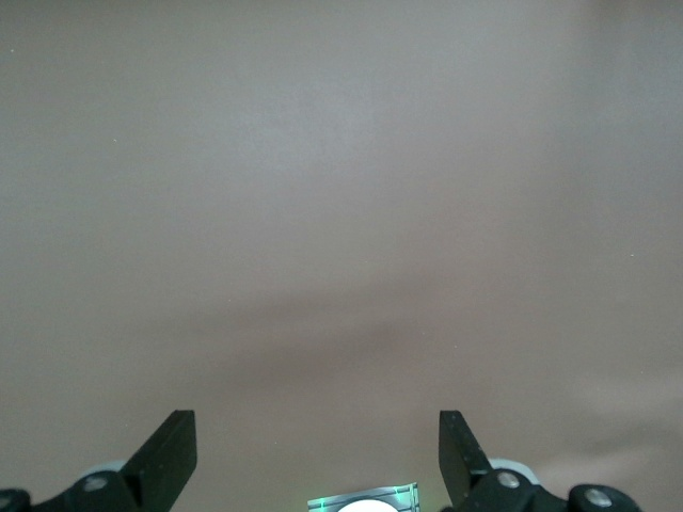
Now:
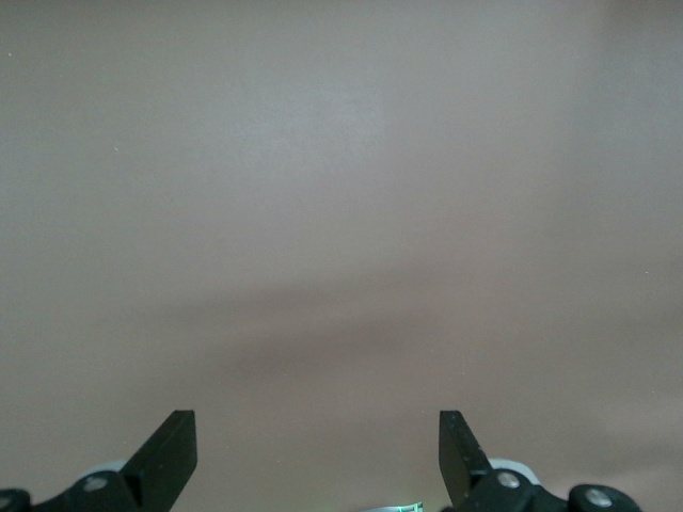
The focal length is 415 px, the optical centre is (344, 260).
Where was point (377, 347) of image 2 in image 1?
[370, 330]
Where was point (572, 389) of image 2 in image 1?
[563, 372]
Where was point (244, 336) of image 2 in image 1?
[241, 321]
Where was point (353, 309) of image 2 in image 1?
[346, 294]
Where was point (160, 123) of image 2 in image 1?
[157, 114]
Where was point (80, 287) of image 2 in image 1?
[81, 274]
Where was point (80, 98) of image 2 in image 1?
[80, 91]
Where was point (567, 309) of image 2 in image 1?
[556, 293]
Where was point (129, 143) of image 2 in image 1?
[127, 134]
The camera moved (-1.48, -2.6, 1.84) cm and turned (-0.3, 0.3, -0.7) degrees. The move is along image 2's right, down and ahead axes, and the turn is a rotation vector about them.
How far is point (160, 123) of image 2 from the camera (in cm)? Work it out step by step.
Match in image 1: (157, 114)
Lens distortion: small
Without the rotation = (157, 114) rotated by (0.3, -0.3, 0.7) degrees = (156, 109)
Shift in y = 109 - 123 = -14 px
Pixels from centre = 109 - 260 = -151 px
Depth = (focal length * move down - pixels from centre * move ahead) / shift = (415 * (-2.6) - (-151) * 1.84) / (-14) = (-1079 - (-277.84)) / (-14) = -801.16 / (-14) = 57.2 cm
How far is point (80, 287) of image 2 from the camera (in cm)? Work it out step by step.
Match in image 1: (81, 274)
Lens distortion: small
Without the rotation = (81, 274) rotated by (0.3, -0.3, 0.7) degrees = (78, 269)
Shift in y = 269 - 287 = -18 px
Pixels from centre = 269 - 260 = 9 px
Depth = (focal length * move down - pixels from centre * move ahead) / shift = (415 * (-2.6) - 9 * 1.84) / (-18) = (-1079 - 16.56) / (-18) = -1095.56 / (-18) = 60.9 cm
